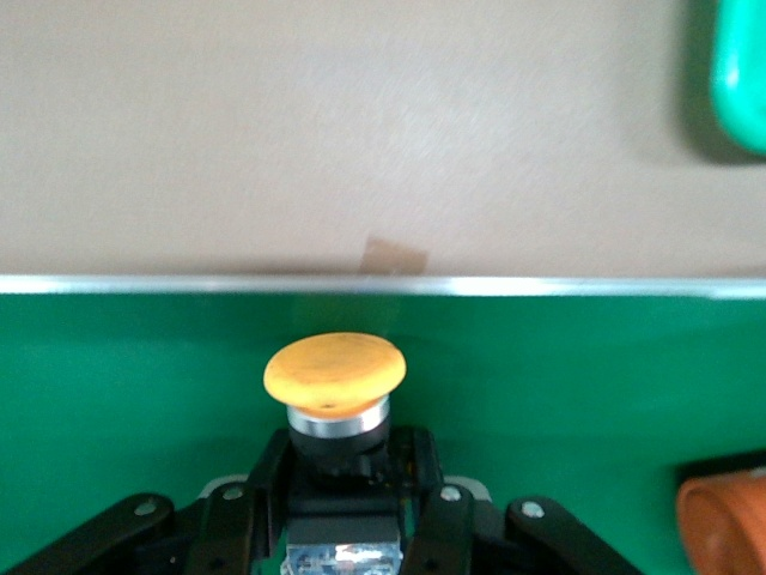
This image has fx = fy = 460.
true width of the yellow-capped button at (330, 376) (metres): 0.04
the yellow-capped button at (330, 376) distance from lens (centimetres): 12
